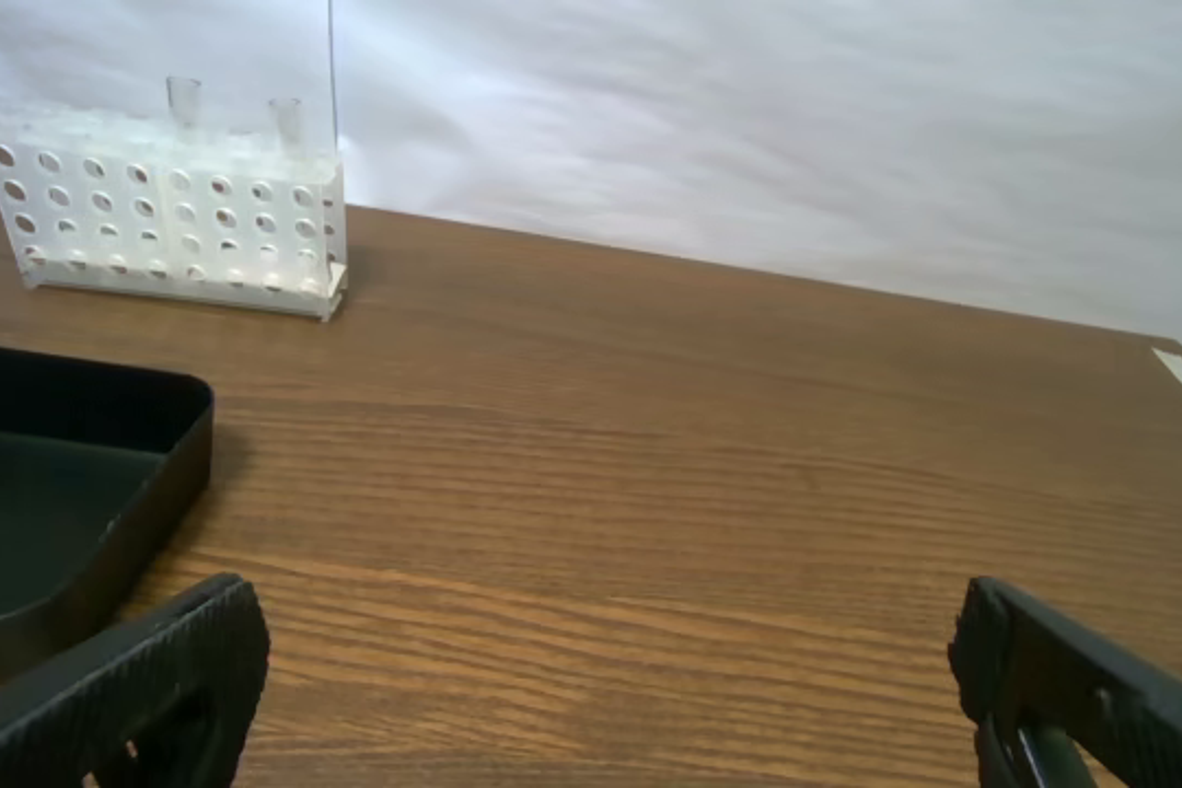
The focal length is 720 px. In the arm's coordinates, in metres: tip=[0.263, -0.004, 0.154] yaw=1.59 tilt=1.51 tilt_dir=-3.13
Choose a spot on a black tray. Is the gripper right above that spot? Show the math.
Black tray: pixel (58, 441)
Where the gripper would land: below the picture
Error right in the picture ≈ -0.236 m
Error up in the picture ≈ 0.194 m
Picture right, in the arm's axes = (cos(yaw), sin(yaw)) = (cos(1.59), sin(1.59)) = (-0.019, 1.000)
Picture up, in the arm's axes = (-sin(yaw), cos(yaw)) = (-1.000, -0.019)
Move = error right * picture right + error up * picture up = -0.236 * (-0.019, 1.000) + 0.194 * (-1.000, -0.019) = (-0.190, -0.240) m
Goal = tip + move = (0.263, -0.004) + (-0.190, -0.240) = (0.073, -0.244) m
Length of the move = sqrt((-0.190)^2 + (-0.240)^2) = 0.306 m
Lined up (within 0.02 m)? 0.306 >= 0.02, so no
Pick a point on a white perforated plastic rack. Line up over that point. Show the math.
White perforated plastic rack: pixel (169, 209)
Where the gripper would land: below the picture
Error right in the picture ≈ -0.253 m
Error up in the picture ≈ 0.337 m
Picture right, in the arm's axes = (cos(yaw), sin(yaw)) = (cos(1.59), sin(1.59)) = (-0.019, 1.000)
Picture up, in the arm's axes = (-sin(yaw), cos(yaw)) = (-1.000, -0.019)
Move = error right * picture right + error up * picture up = -0.253 * (-0.019, 1.000) + 0.337 * (-1.000, -0.019) = (-0.332, -0.259) m
Goal = tip + move = (0.263, -0.004) + (-0.332, -0.259) = (-0.069, -0.263) m
Length of the move = sqrt((-0.332)^2 + (-0.259)^2) = 0.421 m
Already lined up (within 0.02 m)? 0.421 >= 0.02, so no
